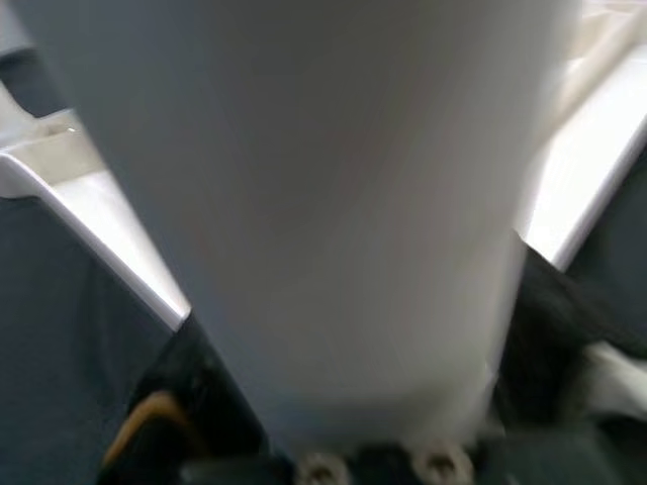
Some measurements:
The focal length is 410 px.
Query: Looking at this photo, what's the depth of the spot at column 116, row 316? Give it in mm.
Result: ~173 mm
Query: Check if the spot at column 80, row 359 is closer to camera than the spot at column 210, row 266.
Result: no
Query: how far away is the leg at column 334, row 202 from the camera in this shot
Give it in mm.
Result: ~57 mm
Query: Kindly provide the distance between the spot at column 116, row 316 and the leg at column 334, row 202. Give it in mm.
Result: ~151 mm
